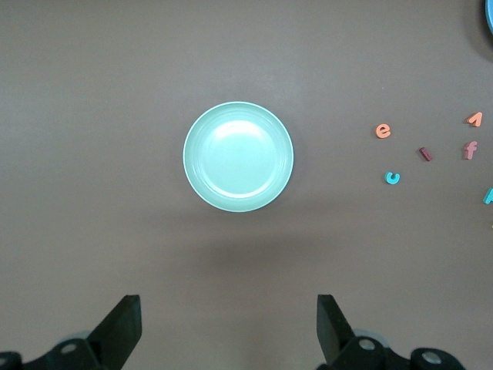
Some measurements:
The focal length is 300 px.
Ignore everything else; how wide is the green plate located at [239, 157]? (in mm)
Approx. 197 mm.
